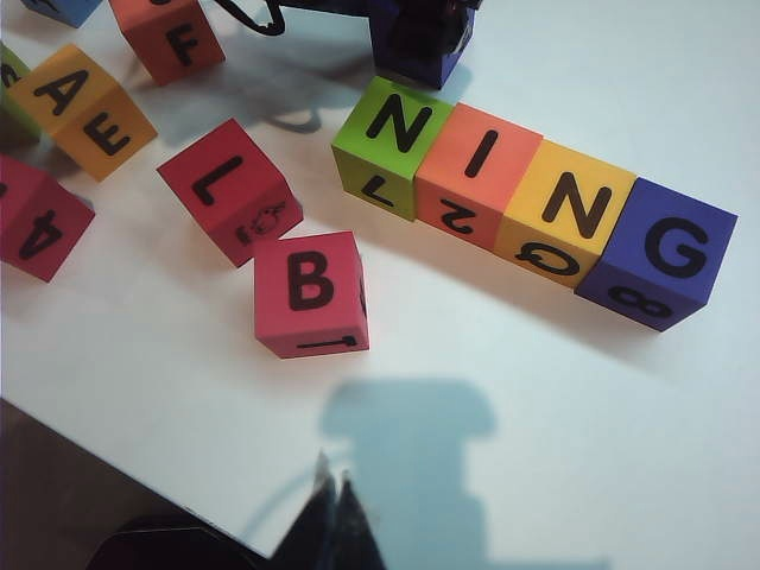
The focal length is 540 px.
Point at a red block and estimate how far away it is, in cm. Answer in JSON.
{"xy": [310, 308], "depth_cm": 26.1}
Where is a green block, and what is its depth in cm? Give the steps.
Pixel: (386, 137)
Edges: (366, 199), (408, 88)
Size in pixels = √((408 − 366)² + (199 − 88)²) = 119 px
Real size ≈ 6.7 cm
Distance from the camera = focal length × real size / size in pixels = 540 × 6.7 / 119 = 30.4 cm
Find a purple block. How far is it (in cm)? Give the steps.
Pixel: (656, 272)
Edges: (632, 317), (686, 196)
Size in pixels = √((686 − 632)² + (317 − 196)²) = 133 px
Real size ≈ 6.8 cm
Distance from the camera = focal length × real size / size in pixels = 540 × 6.8 / 133 = 27.6 cm
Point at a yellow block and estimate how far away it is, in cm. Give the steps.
Pixel: (571, 195)
Edges: (536, 272), (587, 156)
Size in pixels = √((587 − 536)² + (272 − 156)²) = 127 px
Real size ≈ 6.8 cm
Distance from the camera = focal length × real size / size in pixels = 540 × 6.8 / 127 = 28.9 cm
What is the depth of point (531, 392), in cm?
28.9
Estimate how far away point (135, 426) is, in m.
0.30
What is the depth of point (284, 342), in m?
0.27
